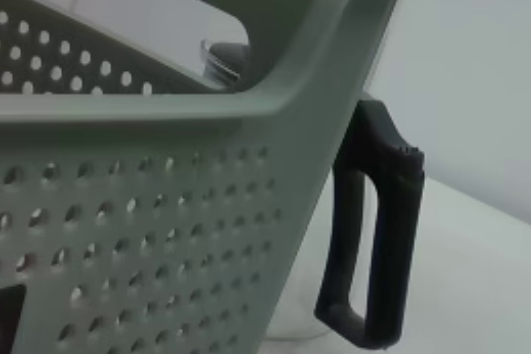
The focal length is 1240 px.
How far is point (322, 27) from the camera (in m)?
0.315
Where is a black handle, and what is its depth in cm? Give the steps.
Location: (376, 156)
Edges: (354, 343), (387, 114)
Size in the image = sqrt((387 - 354)^2 + (343 - 114)^2) = 231 px
True size ≈ 10.4 cm
Distance from the camera = focal length * true size / size in the image = 1240 * 10.4 / 231 = 55.8 cm
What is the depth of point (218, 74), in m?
0.551
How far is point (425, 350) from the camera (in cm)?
62.8
